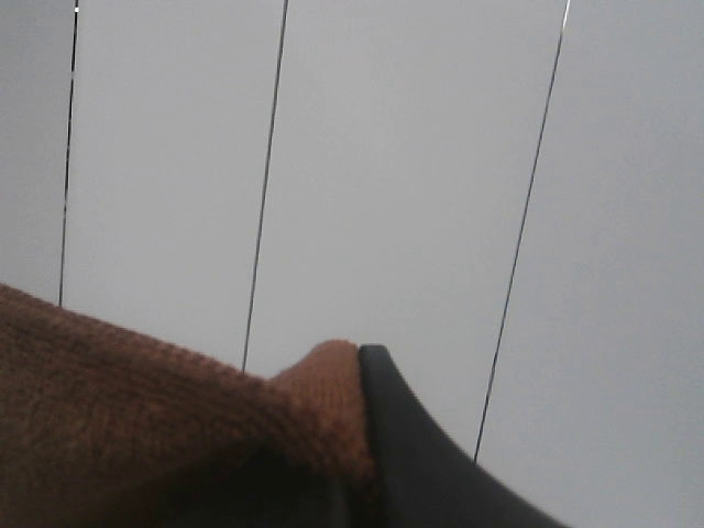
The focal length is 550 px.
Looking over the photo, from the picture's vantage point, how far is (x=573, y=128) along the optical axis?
0.682 metres

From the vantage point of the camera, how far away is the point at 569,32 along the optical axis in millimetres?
660

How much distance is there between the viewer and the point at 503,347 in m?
0.761

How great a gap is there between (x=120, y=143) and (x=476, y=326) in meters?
0.572

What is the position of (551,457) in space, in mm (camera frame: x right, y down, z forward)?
(282, 300, 786)

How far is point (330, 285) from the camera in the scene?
787mm

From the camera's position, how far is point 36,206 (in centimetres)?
84.6

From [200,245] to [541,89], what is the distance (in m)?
0.512

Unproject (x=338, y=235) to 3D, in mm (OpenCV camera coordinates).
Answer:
(-20, -13, 770)

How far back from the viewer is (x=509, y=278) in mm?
734

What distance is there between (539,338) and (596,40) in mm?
382

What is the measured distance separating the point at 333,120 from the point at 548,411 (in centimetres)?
49.9

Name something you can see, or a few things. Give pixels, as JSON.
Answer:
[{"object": "towel", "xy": [133, 408]}]

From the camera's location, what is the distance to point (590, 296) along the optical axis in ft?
2.374

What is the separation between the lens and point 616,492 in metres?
0.776
